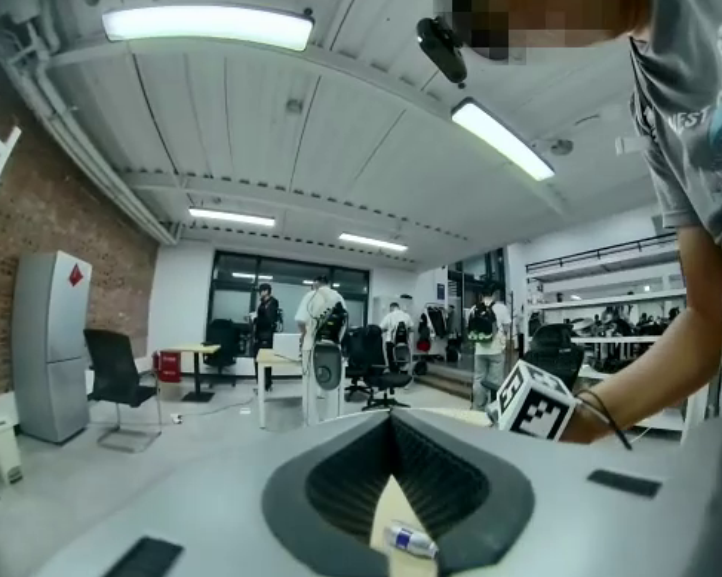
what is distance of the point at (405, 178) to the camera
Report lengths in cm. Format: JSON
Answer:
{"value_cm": 235.6}
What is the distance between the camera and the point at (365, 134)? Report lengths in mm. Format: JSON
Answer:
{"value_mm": 1795}
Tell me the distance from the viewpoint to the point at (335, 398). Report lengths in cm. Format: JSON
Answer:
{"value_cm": 208.6}
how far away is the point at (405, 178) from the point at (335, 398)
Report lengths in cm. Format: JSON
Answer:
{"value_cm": 246.0}
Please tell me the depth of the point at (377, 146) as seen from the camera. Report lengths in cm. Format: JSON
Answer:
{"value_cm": 192.5}
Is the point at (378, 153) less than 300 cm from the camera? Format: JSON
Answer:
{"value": true}
